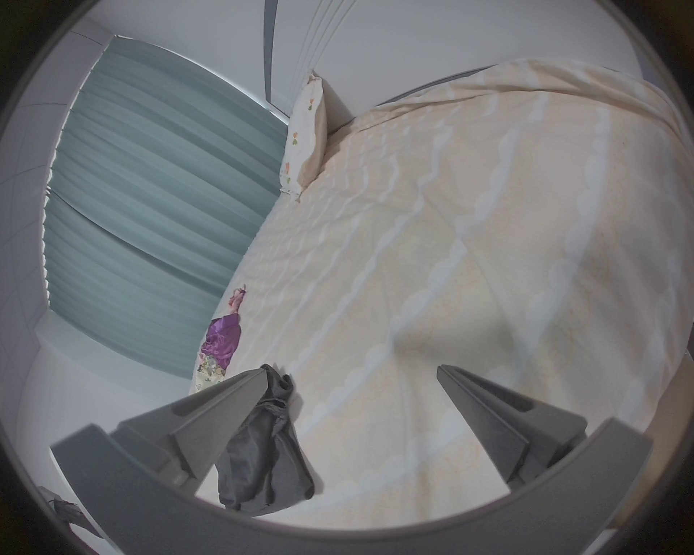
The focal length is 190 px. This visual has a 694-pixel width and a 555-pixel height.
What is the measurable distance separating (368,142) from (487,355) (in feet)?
1.58

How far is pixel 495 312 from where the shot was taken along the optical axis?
0.304 ft

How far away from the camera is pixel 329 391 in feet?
0.55

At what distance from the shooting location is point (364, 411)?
5.09 inches

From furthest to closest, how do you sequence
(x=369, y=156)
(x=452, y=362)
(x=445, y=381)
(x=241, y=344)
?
(x=241, y=344) → (x=369, y=156) → (x=452, y=362) → (x=445, y=381)

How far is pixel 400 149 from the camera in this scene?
0.26m

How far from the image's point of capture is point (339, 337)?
19.0 cm

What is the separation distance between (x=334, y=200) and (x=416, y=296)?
29.3 centimetres

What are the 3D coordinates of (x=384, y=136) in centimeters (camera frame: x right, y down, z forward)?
(8.0, -30.5, 34.1)

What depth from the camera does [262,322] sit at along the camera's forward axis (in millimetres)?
379

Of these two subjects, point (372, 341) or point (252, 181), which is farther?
point (252, 181)

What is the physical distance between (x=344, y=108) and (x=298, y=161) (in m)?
0.25

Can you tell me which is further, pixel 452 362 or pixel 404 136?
pixel 404 136

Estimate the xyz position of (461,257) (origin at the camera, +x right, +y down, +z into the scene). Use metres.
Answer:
(0.084, -0.015, 0.124)

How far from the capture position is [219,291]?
5.307 feet

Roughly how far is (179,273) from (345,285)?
1931 millimetres

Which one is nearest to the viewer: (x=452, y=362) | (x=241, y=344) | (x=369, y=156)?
(x=452, y=362)

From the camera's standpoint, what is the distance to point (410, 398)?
10.9 cm

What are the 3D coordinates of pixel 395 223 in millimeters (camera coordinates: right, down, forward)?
(53, -59, 196)

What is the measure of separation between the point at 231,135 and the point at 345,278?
1623 millimetres

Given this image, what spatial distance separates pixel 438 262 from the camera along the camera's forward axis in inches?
5.43

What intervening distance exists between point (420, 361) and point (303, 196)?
22.85 inches
